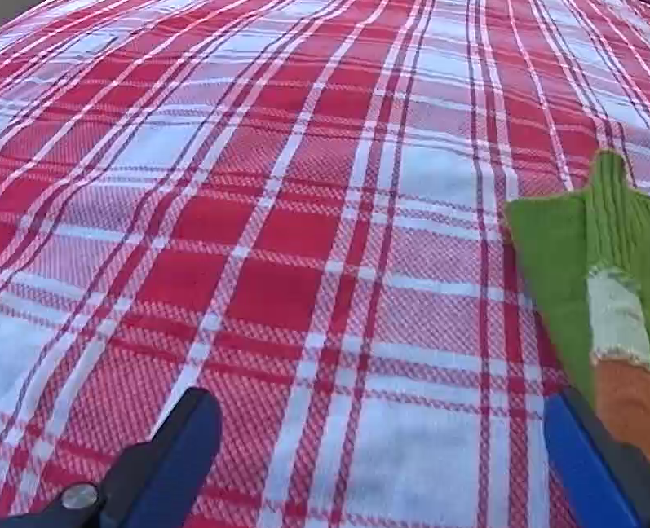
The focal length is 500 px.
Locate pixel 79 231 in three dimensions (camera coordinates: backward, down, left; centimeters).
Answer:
(-22.7, -1.6, 12.3)

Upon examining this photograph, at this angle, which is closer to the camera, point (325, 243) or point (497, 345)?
point (497, 345)

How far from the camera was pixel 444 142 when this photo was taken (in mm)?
286

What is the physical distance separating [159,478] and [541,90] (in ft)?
1.283

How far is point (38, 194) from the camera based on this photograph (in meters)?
0.247

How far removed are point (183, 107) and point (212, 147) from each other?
0.191ft

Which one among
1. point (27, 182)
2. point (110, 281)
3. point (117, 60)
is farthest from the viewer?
point (117, 60)

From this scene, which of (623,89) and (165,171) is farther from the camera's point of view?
(623,89)

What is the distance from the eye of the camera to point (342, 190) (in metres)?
0.252

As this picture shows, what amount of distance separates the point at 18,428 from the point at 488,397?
0.173m

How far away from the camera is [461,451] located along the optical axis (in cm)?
15.3

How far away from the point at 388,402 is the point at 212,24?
420mm

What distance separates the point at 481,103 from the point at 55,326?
297 mm

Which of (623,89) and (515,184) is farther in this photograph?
(623,89)

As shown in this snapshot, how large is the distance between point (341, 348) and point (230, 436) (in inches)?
2.10

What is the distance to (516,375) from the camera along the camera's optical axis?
0.175 meters

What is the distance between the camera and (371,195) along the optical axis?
0.816ft

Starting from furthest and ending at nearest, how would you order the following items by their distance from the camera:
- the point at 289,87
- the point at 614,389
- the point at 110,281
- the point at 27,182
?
the point at 289,87 > the point at 27,182 > the point at 110,281 > the point at 614,389

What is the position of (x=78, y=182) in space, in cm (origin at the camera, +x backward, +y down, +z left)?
(-25.5, -4.5, 14.0)

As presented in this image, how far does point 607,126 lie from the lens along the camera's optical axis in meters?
0.317

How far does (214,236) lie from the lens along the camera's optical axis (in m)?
0.224

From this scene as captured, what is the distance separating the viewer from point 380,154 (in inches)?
10.68

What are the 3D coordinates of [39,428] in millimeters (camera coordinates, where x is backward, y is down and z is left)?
(-151, 58, 104)
